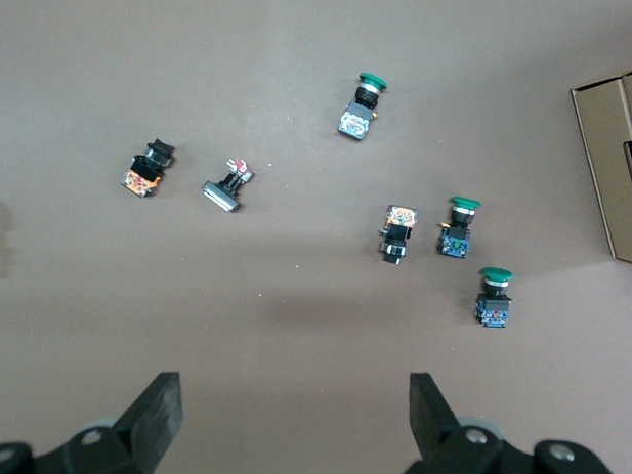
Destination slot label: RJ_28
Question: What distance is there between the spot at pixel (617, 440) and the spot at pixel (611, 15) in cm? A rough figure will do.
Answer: 60 cm

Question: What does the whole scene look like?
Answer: Several small gadget-like objects with dark bodies lie scattered across a plain greyish surface. Part of a brown box shows at the right edge, and two black gripper fingers reach in from the bottom.

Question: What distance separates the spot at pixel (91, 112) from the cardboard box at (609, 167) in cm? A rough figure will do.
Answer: 68 cm

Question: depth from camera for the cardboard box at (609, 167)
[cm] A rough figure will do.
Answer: 50 cm

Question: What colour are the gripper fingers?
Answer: Black

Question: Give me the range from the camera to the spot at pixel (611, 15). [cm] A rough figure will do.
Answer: 50 cm

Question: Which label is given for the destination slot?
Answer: RJ_28

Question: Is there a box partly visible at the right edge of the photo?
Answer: Yes, part of a box is visible at the right edge.

